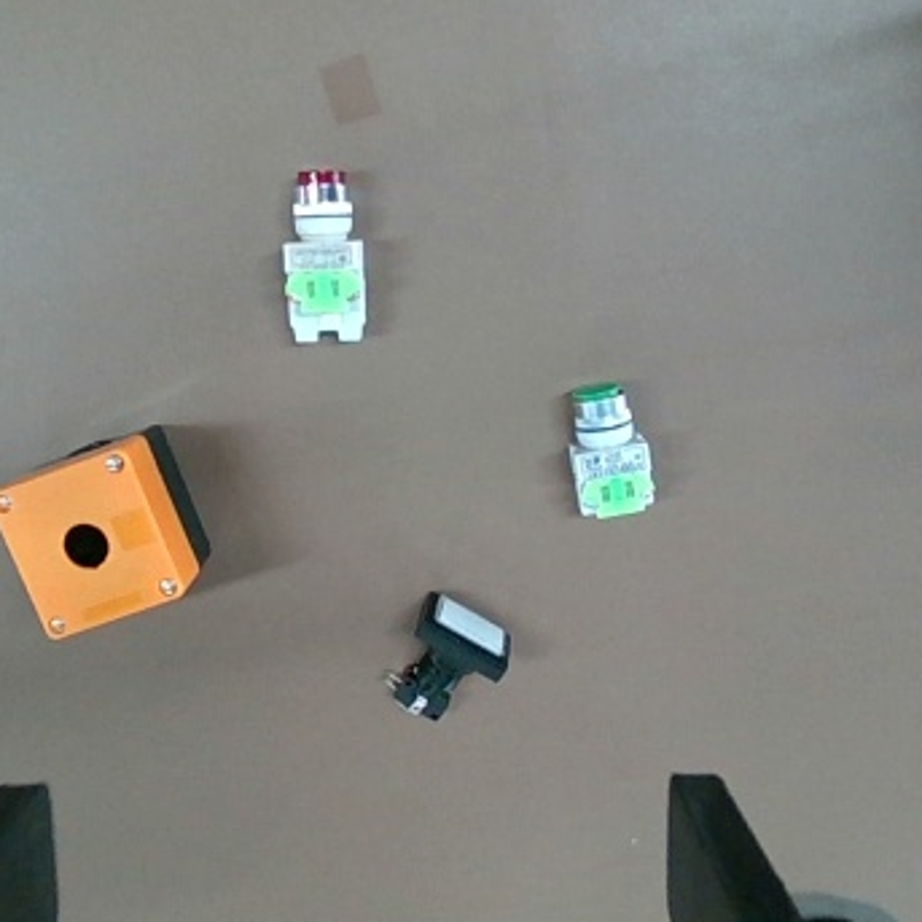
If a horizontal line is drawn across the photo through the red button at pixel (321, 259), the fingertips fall below it.
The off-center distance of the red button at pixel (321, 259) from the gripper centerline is 4.4 centimeters left.
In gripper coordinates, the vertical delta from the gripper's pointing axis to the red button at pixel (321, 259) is 10.4 centimeters up.
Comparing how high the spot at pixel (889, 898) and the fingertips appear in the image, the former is lower.
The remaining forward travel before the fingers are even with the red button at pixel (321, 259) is 34.9 centimeters.
